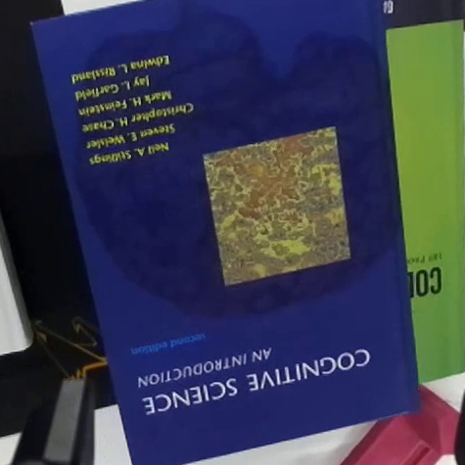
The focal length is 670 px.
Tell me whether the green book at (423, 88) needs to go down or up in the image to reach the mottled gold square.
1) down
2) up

1)

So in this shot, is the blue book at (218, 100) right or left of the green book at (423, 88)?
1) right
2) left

2)

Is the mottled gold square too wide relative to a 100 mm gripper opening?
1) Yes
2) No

2)

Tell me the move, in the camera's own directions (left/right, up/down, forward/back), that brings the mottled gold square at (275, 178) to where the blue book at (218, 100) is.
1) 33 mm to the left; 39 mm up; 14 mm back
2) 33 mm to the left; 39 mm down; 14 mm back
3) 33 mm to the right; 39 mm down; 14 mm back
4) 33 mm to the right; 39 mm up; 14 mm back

1)

